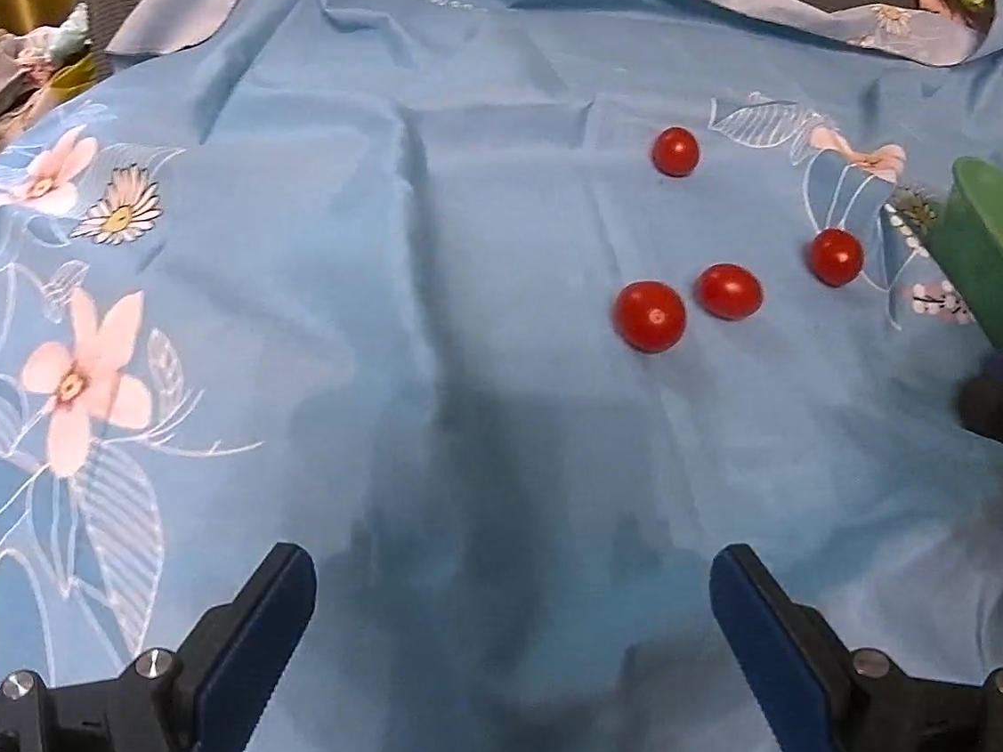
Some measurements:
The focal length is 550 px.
object width the red tomato at 650,317 (centimeters): 2.9
the cloth at 298,280 camera depth (centimeters): 21.3
the red tomato at 650,317 distance to camera (centimeters): 20.6
